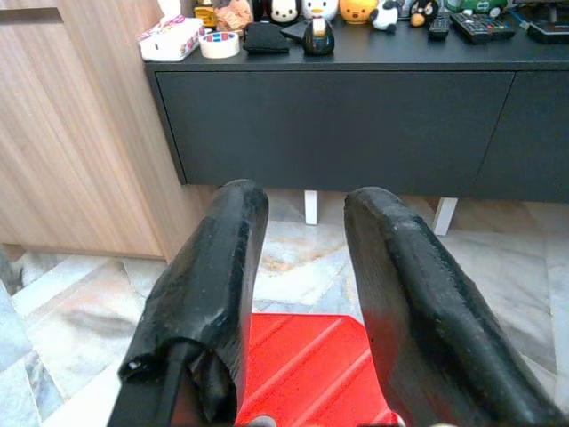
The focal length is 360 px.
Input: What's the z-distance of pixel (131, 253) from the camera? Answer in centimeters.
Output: 100.4 cm
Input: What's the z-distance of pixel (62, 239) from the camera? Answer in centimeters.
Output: 101.1 cm
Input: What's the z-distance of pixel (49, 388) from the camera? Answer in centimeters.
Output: 82.3 cm
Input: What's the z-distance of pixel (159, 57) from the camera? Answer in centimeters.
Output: 78.7 cm
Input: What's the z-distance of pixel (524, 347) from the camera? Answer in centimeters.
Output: 82.2 cm
